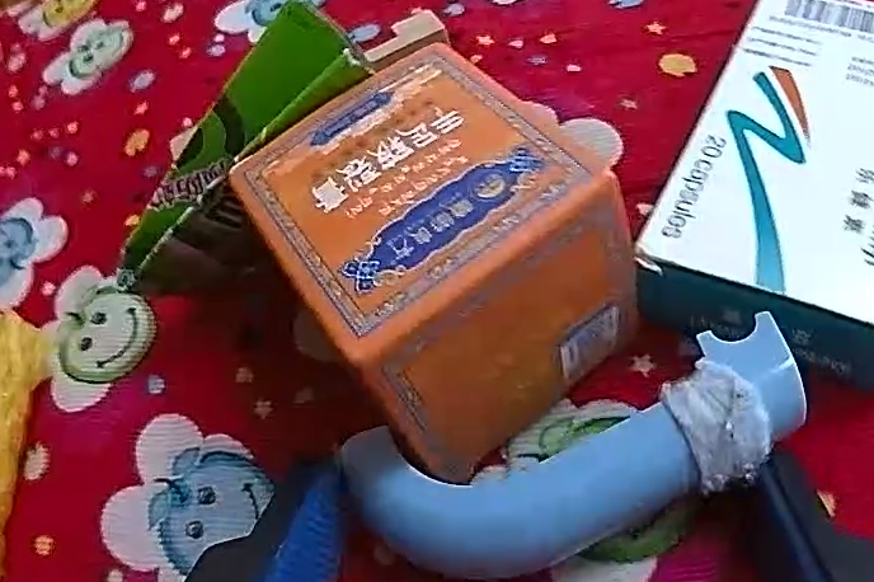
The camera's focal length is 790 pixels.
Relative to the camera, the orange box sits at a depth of 10.2 centimeters.
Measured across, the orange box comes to 4.3 centimeters.
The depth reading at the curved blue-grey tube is 10.5 centimeters.
